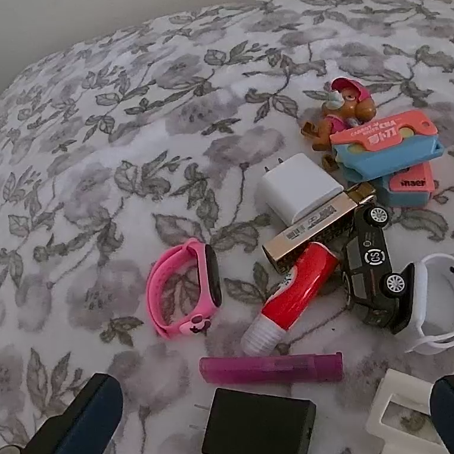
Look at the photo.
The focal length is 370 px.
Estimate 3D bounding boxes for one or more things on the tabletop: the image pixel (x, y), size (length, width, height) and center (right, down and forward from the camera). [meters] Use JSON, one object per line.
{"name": "black toy car", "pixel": [381, 297], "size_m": [0.067, 0.036, 0.032], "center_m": [0.084, 0.024, 0.193]}
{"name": "red tube", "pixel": [316, 263], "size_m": [0.073, 0.018, 0.022], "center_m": [0.036, 0.045, 0.204]}
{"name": "pink wristband", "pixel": [198, 320], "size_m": [0.060, 0.050, 0.018], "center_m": [-0.029, 0.040, 0.236]}

